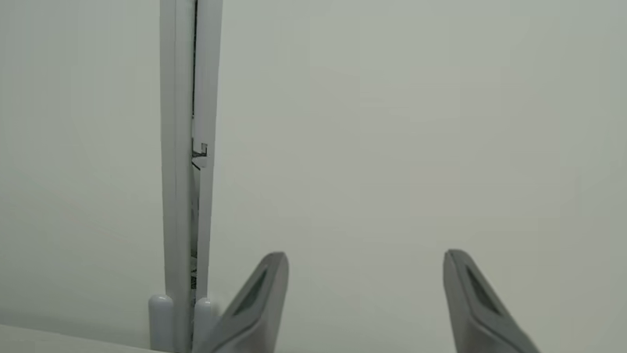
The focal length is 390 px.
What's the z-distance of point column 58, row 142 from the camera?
Roughly 22.3 in.

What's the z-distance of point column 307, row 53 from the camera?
Roughly 20.3 in.

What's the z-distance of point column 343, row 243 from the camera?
Roughly 23.7 in.

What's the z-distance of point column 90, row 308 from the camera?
Roughly 26.1 in.

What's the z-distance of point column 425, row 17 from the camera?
Roughly 19.1 in.

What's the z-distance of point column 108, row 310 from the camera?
Roughly 26.1 in.

